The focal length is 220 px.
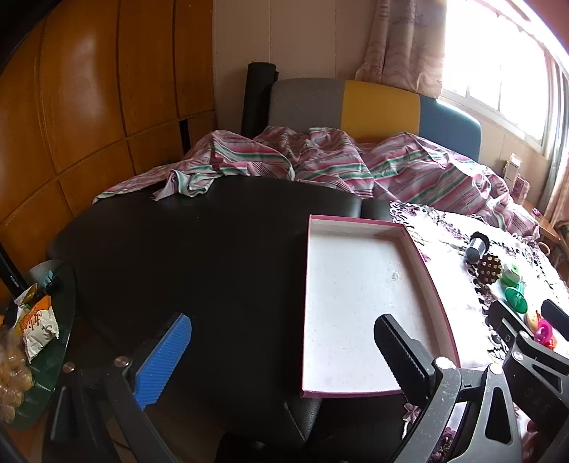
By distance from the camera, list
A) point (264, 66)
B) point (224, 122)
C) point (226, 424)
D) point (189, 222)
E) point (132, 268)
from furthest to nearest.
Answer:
point (224, 122) > point (264, 66) > point (189, 222) > point (132, 268) > point (226, 424)

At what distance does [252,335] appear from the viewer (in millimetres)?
245

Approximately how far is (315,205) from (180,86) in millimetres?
1116

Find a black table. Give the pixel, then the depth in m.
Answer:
(184, 249), 0.374 m

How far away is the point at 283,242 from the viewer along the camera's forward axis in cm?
39.4

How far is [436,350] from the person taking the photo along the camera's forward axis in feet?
0.660

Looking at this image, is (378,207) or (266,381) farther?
(378,207)

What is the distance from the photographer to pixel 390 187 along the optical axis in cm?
69.3

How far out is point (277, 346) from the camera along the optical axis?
23.4 cm

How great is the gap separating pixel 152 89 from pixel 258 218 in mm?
973

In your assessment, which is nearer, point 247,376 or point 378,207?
point 247,376

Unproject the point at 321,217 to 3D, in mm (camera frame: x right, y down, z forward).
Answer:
(66, -25, 396)

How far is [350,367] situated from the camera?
0.201 meters

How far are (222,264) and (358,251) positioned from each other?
0.230 metres

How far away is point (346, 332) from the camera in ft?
0.784

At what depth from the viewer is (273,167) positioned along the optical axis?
683 mm

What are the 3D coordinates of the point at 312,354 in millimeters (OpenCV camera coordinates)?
(32, 136, 217)

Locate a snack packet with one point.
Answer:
(36, 327)

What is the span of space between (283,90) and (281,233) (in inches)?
36.48
